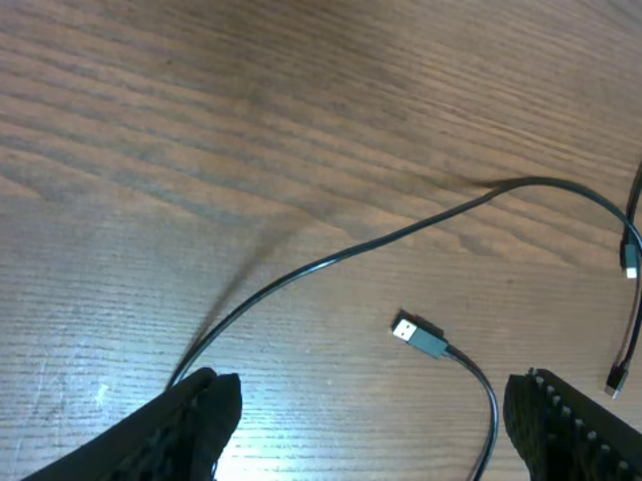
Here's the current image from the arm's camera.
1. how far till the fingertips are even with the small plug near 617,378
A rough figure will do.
8 in.
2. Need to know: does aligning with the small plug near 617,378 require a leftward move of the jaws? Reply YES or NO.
NO.
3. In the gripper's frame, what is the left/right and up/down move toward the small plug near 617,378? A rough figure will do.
8 in right, 8 in down.
